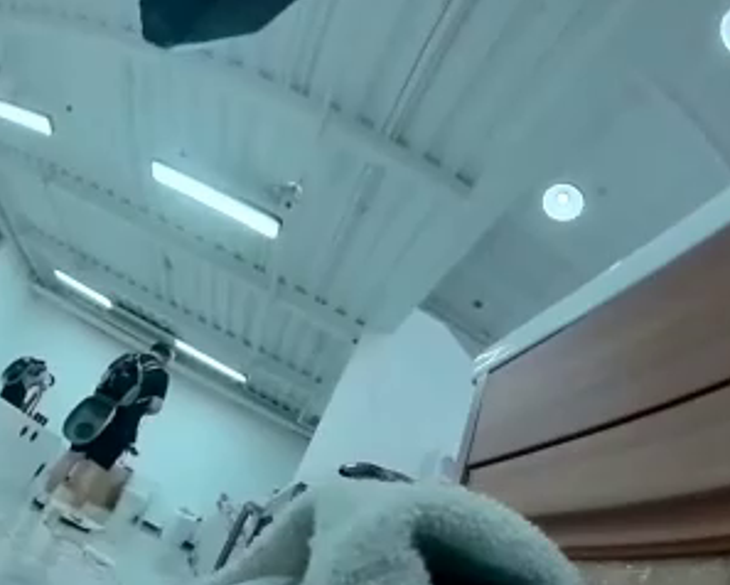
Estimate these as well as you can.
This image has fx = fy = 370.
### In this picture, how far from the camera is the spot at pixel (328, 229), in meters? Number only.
3.230

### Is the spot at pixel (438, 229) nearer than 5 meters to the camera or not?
Yes.

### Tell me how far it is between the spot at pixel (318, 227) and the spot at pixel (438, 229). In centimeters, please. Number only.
109.1

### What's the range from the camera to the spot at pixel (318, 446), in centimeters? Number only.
285.9

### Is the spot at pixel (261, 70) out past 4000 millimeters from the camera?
No.

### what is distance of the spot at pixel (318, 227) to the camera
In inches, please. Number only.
127.6

